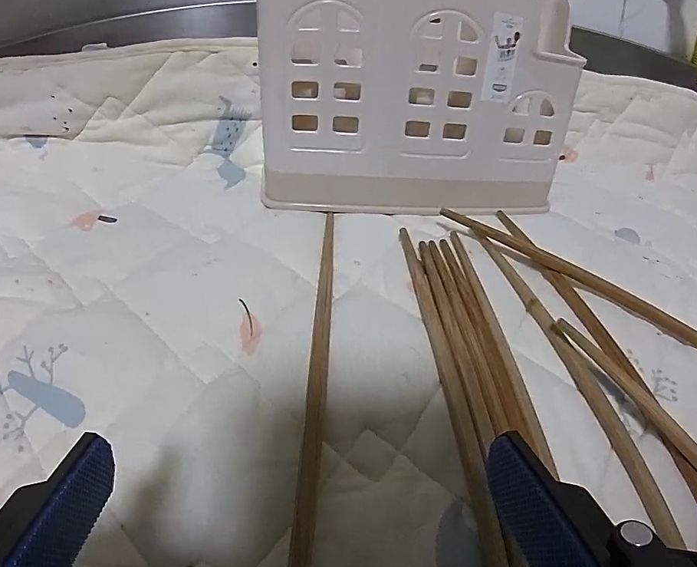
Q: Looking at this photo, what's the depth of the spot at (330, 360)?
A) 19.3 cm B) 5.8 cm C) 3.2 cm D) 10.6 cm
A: A
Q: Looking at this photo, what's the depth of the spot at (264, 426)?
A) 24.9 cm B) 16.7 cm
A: B
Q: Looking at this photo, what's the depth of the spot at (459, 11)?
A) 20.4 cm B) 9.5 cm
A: A
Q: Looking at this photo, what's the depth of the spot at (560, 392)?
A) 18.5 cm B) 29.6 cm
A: A
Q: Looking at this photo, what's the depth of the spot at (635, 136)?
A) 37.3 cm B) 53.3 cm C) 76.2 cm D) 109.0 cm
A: A
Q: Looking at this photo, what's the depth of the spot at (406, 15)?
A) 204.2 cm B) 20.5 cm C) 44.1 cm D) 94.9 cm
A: B
